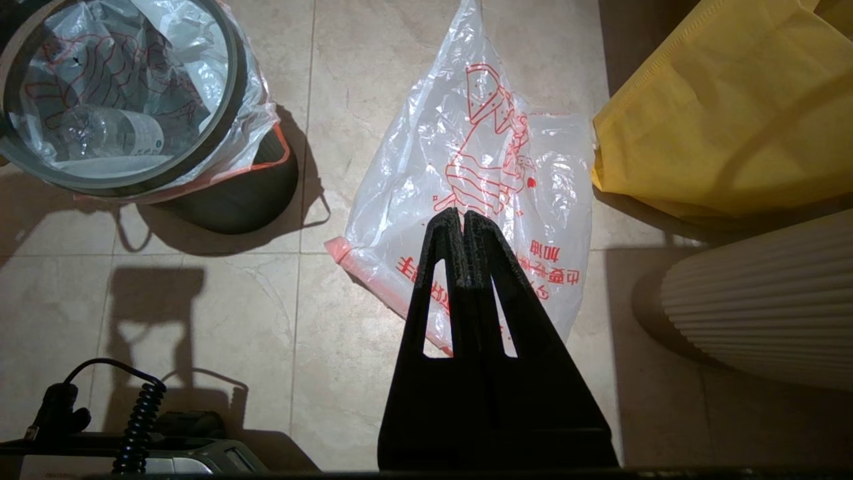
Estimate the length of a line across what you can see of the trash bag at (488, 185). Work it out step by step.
True size: about 32.7 cm
Endpoints: (387, 130), (589, 240)
Size in pixels = sqrt((589 - 387)^2 + (240 - 130)^2) = 230 px
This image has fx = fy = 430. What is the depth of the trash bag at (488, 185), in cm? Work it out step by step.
Depth = focal length * true size / size in pixels = 430 * 32.7 / 230 = 61.1 cm
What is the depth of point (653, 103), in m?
0.53
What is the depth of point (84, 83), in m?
0.49
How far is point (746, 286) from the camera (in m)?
0.43
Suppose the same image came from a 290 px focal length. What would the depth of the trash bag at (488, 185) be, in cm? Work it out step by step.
Depth = focal length * true size / size in pixels = 290 * 32.7 / 230 = 41.2 cm
